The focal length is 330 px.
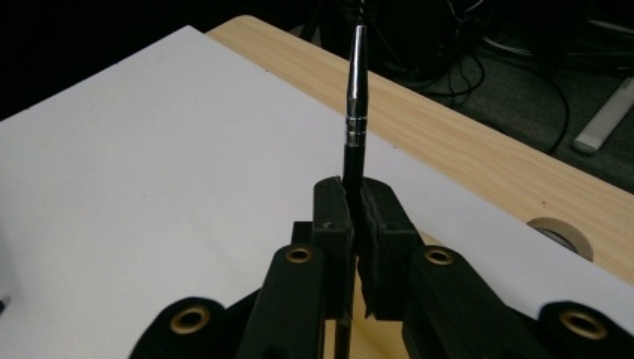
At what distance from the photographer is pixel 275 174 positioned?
12.00 inches

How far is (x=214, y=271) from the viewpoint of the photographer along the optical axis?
254 mm

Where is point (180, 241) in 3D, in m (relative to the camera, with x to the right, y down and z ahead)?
(-0.116, 0.053, 0.276)

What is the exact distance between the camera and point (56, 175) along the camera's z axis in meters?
0.347

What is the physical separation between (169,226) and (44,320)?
112 mm

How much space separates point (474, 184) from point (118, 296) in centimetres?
31.5

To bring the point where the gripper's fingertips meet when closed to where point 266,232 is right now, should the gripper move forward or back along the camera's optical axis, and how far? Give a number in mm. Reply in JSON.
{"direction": "forward", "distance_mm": 156}

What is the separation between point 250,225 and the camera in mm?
275

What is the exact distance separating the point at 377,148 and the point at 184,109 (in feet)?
0.767

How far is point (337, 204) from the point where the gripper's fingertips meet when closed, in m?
0.023

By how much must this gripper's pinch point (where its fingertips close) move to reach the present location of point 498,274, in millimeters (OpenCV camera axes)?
(118, 60, 112)

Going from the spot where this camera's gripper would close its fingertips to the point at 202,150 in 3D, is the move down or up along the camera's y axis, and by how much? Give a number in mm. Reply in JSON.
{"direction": "up", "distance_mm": 37}

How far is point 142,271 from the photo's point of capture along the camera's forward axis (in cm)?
26.3

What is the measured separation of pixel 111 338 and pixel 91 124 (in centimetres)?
27.1

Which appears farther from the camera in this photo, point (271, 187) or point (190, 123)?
point (190, 123)

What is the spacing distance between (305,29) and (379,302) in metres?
1.374

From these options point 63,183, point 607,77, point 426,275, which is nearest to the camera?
point 426,275

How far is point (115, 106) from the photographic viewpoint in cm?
40.8

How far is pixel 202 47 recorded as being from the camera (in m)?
0.464

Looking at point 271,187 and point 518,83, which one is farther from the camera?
point 518,83

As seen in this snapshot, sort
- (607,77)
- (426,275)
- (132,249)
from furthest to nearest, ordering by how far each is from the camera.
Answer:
(607,77)
(132,249)
(426,275)

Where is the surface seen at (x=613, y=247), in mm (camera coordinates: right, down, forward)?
(227, 52, 246)

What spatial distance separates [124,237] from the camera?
287 millimetres

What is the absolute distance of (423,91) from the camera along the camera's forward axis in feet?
4.577

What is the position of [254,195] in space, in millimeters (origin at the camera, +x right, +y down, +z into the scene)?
(-56, 14, 294)

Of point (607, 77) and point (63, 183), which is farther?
point (607, 77)

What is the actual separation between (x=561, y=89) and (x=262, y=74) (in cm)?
139.2
